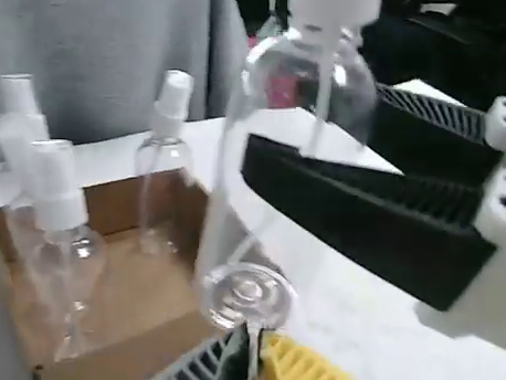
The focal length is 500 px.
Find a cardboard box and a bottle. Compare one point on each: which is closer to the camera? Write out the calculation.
Cardboard box: pixel (170, 327), depth ≈ 29.9 cm
Bottle: pixel (162, 152), depth ≈ 35.5 cm
Comparison: 29.9 < 35.5
Closer to the camera: cardboard box
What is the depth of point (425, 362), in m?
0.345
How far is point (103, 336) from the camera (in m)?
0.334
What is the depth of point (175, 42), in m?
0.547
